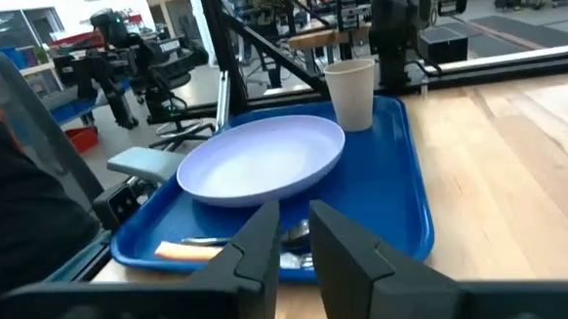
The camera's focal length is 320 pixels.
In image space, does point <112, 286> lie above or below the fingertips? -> below
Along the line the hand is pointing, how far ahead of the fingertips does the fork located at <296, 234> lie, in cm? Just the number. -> 18.2
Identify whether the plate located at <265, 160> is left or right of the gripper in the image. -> left
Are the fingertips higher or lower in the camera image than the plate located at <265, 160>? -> lower
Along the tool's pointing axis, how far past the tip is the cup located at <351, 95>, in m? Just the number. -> 0.406
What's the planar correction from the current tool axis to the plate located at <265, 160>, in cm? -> left by 1.7 / down by 12.3
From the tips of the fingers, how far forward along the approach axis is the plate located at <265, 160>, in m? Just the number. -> 0.376
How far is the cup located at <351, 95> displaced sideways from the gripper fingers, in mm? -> right by 118
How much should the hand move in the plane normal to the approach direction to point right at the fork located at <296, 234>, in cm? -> right by 1.7 / down by 13.1
